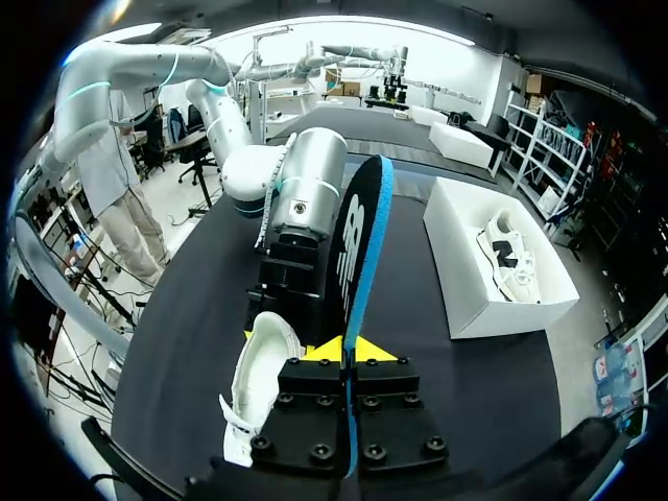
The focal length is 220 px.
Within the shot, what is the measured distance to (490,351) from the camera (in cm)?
34.7

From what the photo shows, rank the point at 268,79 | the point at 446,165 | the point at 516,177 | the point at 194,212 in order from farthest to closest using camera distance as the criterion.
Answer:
1. the point at 516,177
2. the point at 194,212
3. the point at 268,79
4. the point at 446,165

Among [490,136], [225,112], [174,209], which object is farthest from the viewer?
[490,136]

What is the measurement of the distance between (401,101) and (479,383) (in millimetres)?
3713

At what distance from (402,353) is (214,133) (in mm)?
577

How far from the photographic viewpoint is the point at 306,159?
31.3cm

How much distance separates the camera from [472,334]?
350mm

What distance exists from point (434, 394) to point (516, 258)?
0.38 metres

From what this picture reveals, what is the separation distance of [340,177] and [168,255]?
173.4 cm

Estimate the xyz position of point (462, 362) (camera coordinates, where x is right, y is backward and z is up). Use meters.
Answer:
(0.210, -0.334, -0.196)

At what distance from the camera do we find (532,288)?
0.39 m

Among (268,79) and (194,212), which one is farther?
(194,212)

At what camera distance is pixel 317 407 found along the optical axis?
6.5cm

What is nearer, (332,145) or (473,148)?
(332,145)

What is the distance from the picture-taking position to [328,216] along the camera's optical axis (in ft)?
1.06

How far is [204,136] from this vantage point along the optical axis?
127.5cm

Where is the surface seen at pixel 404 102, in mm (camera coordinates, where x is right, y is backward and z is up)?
(876, -2807, 2472)

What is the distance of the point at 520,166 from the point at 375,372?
15.535 ft

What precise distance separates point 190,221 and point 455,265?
2.21m

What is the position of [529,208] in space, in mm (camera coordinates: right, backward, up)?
(2773, -2476, 751)

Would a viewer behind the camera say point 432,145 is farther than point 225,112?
Yes

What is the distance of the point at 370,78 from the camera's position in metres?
2.88

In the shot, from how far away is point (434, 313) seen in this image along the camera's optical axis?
0.41 m
